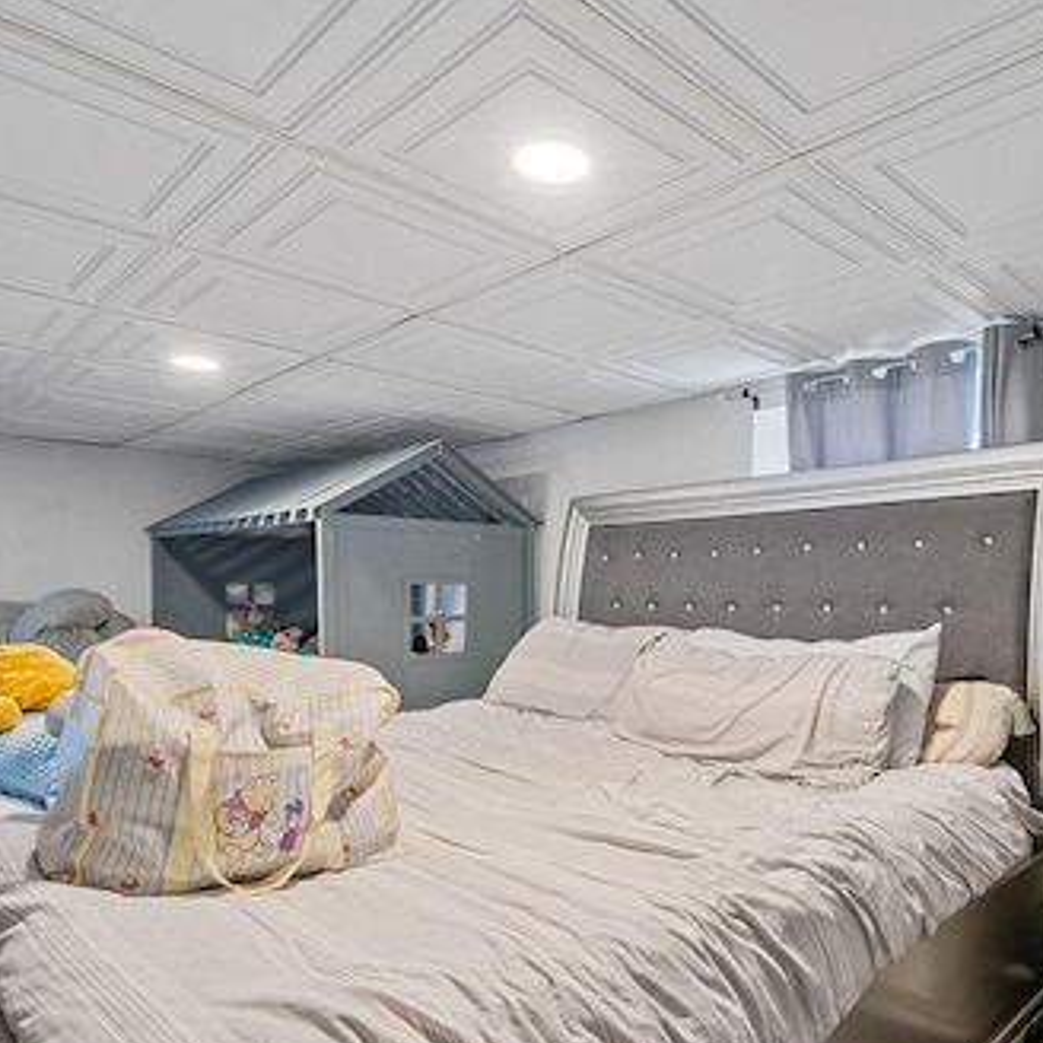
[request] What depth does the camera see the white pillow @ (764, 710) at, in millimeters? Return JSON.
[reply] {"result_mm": 2021}
